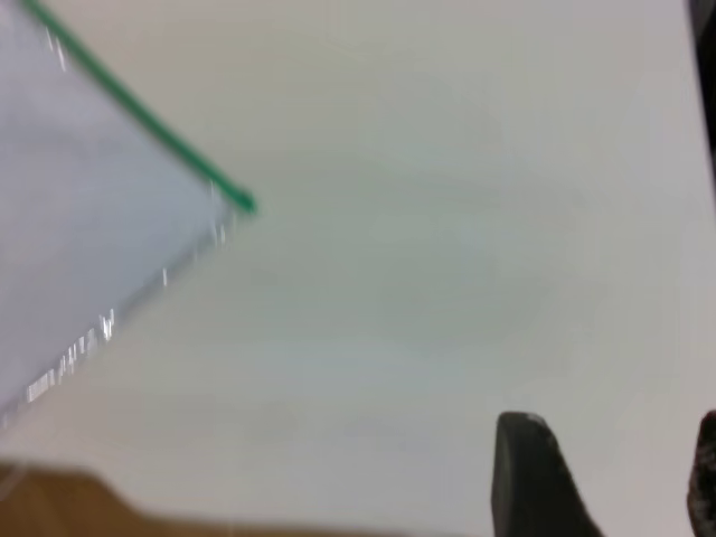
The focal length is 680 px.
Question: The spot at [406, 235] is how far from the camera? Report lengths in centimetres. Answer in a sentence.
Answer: The depth is 52.9 cm.

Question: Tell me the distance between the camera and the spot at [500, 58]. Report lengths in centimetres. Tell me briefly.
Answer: Maybe 60.4 cm.

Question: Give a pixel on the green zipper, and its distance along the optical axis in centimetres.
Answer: [134, 111], 56.4 cm

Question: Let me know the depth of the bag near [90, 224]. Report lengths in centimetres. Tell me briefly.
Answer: Somewhere near 52.0 cm.

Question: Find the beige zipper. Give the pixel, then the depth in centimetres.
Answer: I can't tell, because I don't see any beige zipper.

